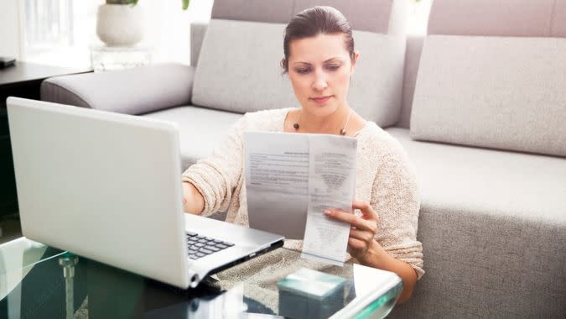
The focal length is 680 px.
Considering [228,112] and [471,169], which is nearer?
[471,169]

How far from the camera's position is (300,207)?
1.16 m

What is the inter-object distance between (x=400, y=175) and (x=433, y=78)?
85cm

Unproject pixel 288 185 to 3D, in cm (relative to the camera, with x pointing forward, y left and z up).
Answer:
(115, -1, -4)

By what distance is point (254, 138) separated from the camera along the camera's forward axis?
1136mm

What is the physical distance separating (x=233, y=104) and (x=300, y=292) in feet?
5.12

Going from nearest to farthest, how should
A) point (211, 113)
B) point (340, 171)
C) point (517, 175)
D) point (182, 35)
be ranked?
1. point (340, 171)
2. point (517, 175)
3. point (211, 113)
4. point (182, 35)

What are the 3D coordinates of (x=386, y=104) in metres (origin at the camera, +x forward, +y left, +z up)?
(2.27, -0.34, 0.18)

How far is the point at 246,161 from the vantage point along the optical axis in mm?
1165

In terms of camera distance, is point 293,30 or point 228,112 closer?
point 293,30

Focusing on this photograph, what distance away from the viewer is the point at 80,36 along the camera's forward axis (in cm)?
369

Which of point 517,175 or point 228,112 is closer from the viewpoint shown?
point 517,175

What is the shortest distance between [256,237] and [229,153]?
0.37 meters

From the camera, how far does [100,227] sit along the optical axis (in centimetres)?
94

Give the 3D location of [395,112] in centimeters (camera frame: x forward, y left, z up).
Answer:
(234, -39, 16)

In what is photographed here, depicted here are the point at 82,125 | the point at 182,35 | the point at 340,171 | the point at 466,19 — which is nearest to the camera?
the point at 82,125

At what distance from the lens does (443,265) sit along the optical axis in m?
1.55

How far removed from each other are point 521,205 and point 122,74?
1.53m

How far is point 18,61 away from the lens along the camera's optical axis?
290 centimetres

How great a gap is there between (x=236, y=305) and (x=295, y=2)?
1.70 meters

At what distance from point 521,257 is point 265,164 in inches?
26.2

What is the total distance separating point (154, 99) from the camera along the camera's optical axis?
249 cm

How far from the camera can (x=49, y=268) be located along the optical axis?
1145 millimetres
